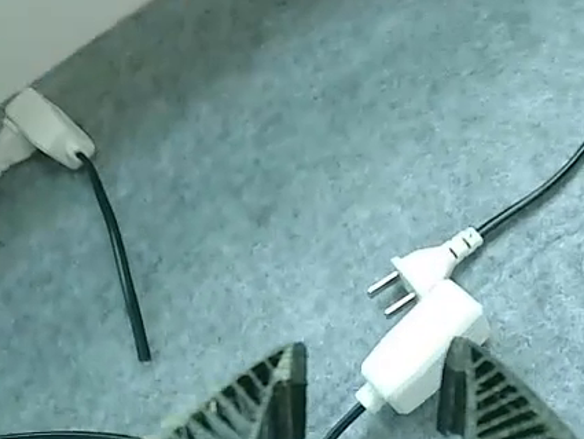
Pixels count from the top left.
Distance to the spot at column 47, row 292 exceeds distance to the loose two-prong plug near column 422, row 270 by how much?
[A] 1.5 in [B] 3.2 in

[B] 3.2 in

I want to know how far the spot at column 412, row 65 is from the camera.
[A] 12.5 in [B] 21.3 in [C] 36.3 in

[A] 12.5 in

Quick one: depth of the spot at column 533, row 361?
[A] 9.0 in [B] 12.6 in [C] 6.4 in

[A] 9.0 in

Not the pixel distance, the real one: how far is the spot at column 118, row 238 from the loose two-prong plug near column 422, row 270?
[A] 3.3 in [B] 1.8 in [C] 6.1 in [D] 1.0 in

[C] 6.1 in

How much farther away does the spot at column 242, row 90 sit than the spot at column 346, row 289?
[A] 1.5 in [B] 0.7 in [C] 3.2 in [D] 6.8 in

[C] 3.2 in

